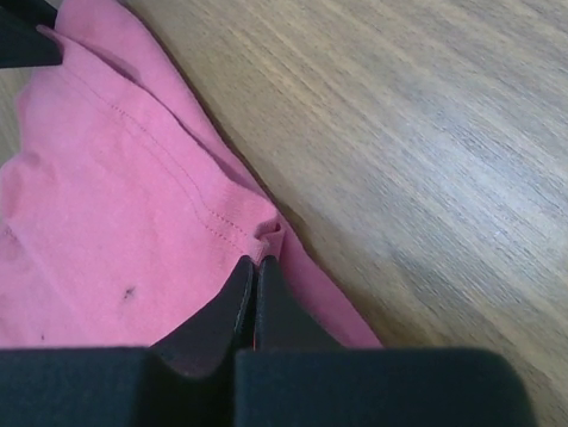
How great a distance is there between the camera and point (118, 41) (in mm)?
215

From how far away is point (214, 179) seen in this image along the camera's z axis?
175 mm

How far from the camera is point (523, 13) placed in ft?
0.412

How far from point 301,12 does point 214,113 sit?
0.052 meters

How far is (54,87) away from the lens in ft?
0.761

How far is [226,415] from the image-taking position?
0.054 metres

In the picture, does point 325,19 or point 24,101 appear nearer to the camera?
point 325,19

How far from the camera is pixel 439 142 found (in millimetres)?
138

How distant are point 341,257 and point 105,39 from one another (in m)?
0.155

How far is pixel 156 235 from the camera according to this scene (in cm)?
19.1

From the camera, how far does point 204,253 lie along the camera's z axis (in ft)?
0.574

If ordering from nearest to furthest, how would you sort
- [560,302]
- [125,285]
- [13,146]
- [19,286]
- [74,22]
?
[560,302]
[125,285]
[74,22]
[19,286]
[13,146]

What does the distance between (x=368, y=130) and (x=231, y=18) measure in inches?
3.00

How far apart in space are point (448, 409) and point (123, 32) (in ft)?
0.730

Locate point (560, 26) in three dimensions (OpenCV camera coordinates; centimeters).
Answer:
(7.1, -4.8, 12.0)

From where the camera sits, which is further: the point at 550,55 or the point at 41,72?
the point at 41,72

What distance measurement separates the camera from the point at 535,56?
4.89 inches

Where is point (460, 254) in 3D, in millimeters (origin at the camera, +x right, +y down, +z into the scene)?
(49, 12, 133)

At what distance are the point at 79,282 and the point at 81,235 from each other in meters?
0.021

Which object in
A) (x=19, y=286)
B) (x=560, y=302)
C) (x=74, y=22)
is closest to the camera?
(x=560, y=302)

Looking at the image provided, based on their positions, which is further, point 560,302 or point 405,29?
point 405,29

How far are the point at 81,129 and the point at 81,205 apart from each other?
3.6 cm

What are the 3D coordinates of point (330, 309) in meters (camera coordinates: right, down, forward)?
(0.015, 0.030, 0.149)
